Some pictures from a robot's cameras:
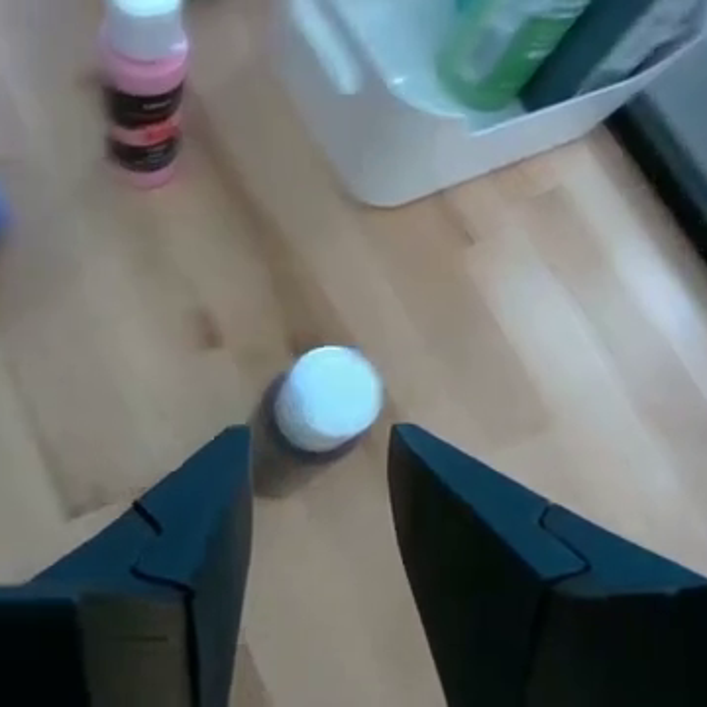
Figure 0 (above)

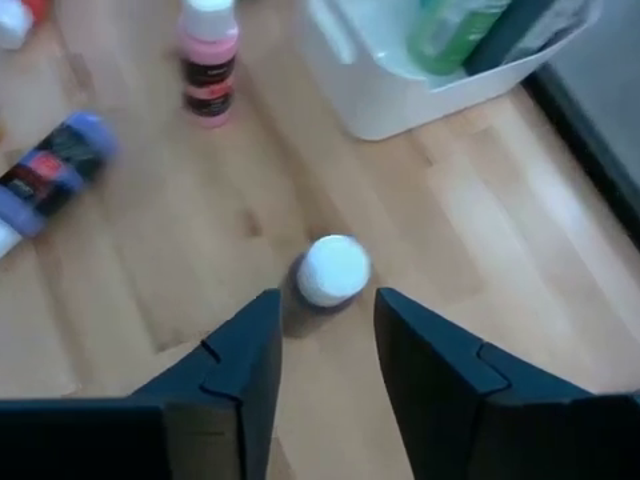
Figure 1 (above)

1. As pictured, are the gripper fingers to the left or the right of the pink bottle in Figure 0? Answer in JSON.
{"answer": "right"}
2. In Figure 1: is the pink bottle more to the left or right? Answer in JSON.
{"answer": "left"}
